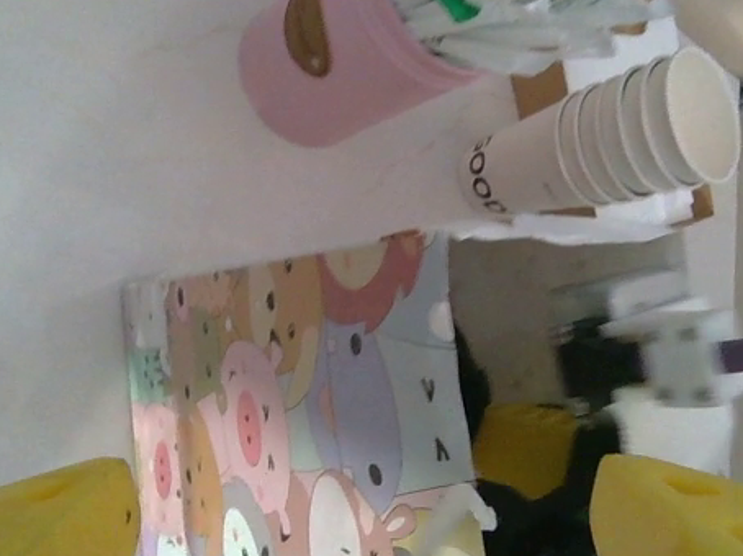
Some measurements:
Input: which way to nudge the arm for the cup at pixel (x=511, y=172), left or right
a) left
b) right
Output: b
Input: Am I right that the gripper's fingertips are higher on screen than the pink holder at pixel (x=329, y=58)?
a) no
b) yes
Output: a
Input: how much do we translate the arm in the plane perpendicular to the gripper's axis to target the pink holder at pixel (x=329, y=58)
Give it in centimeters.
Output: 1.8 cm to the left; 1.3 cm up.
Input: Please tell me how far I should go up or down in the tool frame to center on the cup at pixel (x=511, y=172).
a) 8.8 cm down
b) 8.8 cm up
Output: a
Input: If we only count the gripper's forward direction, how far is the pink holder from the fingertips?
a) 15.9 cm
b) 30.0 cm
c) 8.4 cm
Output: b
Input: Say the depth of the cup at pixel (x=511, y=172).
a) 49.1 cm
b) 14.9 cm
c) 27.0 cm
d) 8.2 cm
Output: a
